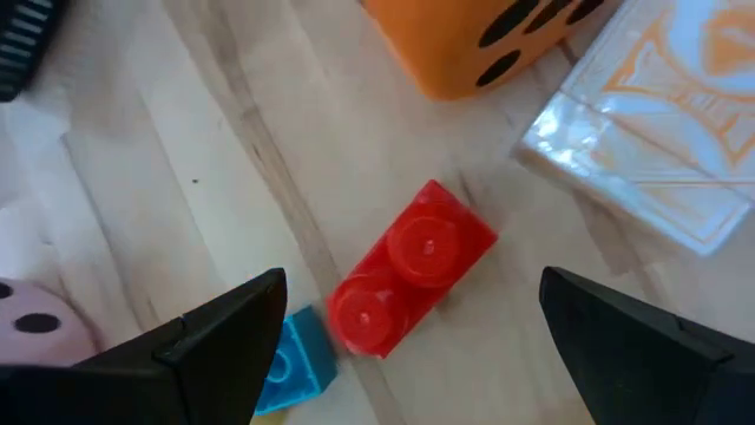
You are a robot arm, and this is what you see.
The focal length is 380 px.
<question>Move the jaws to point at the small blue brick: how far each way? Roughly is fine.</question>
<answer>4 cm left and 5 cm down to line up with the small blue brick.</answer>
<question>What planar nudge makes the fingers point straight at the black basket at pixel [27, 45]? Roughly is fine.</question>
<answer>19 cm left and 7 cm up.</answer>
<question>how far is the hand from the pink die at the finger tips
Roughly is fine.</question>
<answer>About 18 cm from the pink die.</answer>
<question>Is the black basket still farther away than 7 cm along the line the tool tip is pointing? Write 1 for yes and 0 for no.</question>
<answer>1</answer>
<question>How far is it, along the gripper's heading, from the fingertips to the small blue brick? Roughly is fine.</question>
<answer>I'd say 2 cm.</answer>
